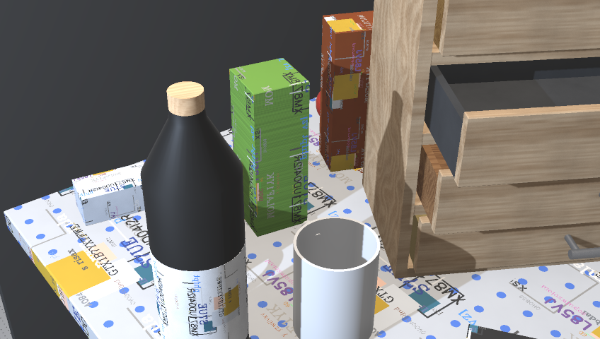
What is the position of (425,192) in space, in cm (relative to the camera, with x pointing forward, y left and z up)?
(83.8, -13.5, -2.5)

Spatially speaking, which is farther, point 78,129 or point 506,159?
point 78,129

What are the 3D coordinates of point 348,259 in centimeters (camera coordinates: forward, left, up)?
(84.7, -5.3, -9.8)

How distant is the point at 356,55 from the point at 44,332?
0.693 m

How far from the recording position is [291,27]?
4.261ft

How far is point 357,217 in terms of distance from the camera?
1.007m

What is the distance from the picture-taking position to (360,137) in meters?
1.072

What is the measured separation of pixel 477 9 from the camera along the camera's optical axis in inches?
28.31

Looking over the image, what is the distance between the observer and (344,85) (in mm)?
1019

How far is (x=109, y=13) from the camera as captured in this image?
1.081 m

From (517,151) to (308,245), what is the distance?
243mm

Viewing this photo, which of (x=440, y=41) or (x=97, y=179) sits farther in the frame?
(x=97, y=179)

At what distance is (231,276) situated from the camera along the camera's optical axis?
27.83 inches

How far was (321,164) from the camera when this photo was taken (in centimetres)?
110.9

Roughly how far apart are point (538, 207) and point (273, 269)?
31.0 centimetres

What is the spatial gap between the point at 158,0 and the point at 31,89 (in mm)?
218

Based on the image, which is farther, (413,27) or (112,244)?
(112,244)
